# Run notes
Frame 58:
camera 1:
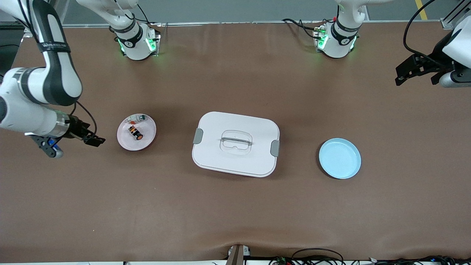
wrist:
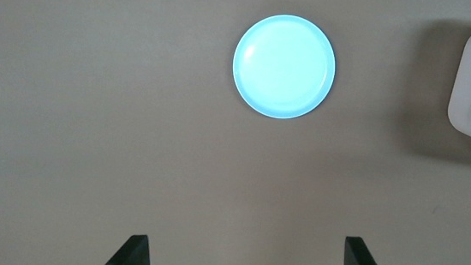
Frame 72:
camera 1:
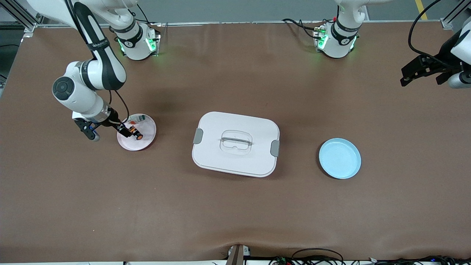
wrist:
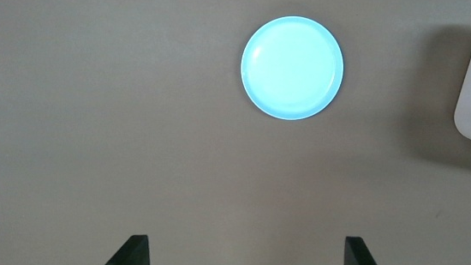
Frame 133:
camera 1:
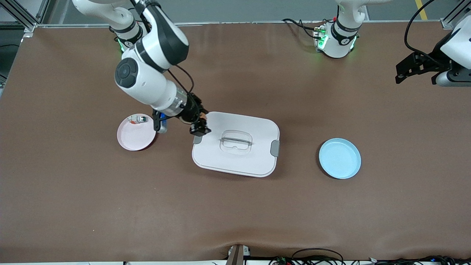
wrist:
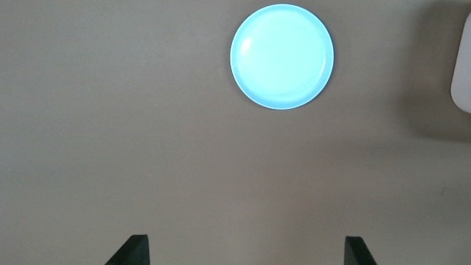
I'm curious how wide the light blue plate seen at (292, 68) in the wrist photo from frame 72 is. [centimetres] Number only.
18.7
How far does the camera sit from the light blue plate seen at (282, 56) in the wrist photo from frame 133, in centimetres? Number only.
60.7
